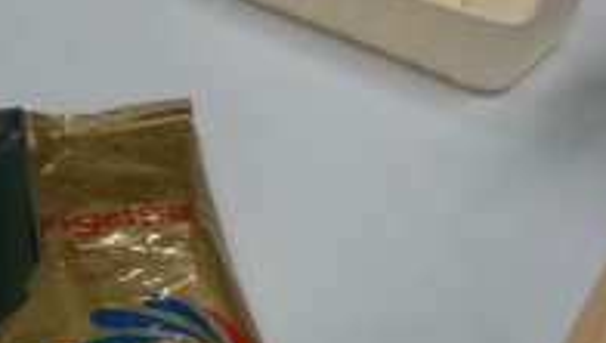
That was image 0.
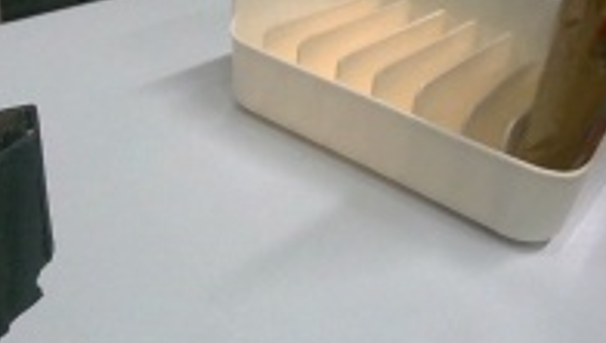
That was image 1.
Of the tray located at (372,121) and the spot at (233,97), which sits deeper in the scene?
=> the spot at (233,97)
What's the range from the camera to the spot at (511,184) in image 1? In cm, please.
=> 32.3 cm
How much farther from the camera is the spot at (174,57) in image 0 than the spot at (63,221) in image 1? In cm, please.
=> 8.0 cm
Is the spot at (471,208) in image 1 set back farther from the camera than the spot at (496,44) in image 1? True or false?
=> false
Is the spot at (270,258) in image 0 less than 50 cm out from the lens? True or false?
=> true
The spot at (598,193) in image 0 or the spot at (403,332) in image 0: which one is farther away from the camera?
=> the spot at (598,193) in image 0
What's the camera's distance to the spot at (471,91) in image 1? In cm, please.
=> 37.2 cm
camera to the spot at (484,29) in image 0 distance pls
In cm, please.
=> 36.5 cm
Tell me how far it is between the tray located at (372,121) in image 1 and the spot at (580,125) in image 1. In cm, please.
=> 10.2 cm
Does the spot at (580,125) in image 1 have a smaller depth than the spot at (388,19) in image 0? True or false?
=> true
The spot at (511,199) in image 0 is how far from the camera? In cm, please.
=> 31.8 cm
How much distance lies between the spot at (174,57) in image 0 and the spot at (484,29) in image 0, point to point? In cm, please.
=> 18.0 cm
